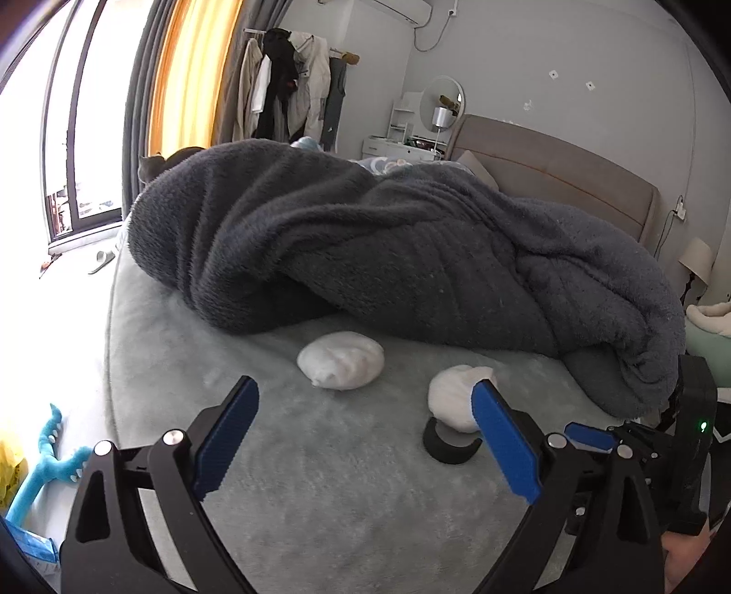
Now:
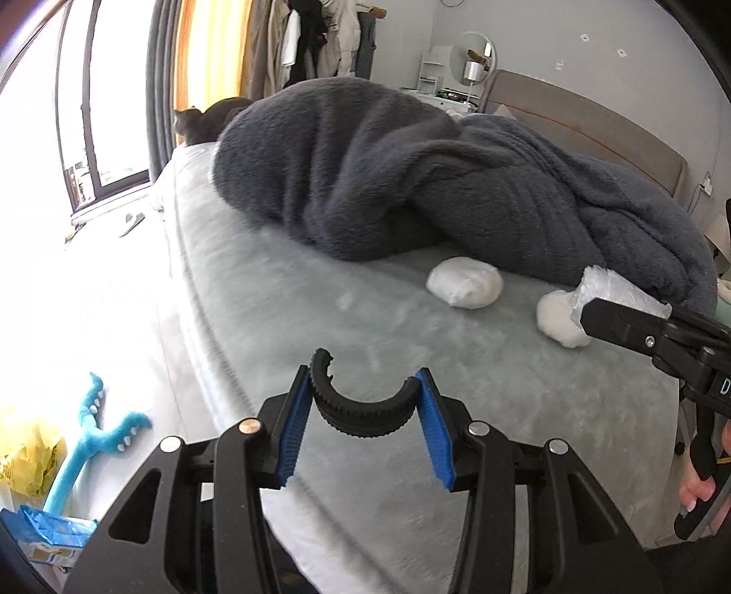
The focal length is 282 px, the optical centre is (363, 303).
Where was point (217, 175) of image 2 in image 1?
[130, 245]
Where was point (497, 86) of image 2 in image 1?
[464, 131]
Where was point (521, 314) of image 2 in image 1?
[413, 393]
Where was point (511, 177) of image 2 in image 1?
[414, 236]
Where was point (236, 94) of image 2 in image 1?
[205, 141]
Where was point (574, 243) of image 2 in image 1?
[498, 303]
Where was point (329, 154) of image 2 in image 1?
[207, 230]
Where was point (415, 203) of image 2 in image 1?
[289, 276]
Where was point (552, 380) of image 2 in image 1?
[424, 474]
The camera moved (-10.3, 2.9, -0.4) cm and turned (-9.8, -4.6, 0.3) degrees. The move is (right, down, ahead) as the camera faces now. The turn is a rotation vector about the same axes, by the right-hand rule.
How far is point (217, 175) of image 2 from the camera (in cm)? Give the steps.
Match in image 1: (130, 245)
Lens distortion: too large to triangulate
Depth by eye ≈ 26.6 cm
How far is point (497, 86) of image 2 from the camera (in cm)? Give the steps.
Match in image 1: (464, 131)
Lens distortion: too large to triangulate
Depth by eye ≈ 140.3 cm
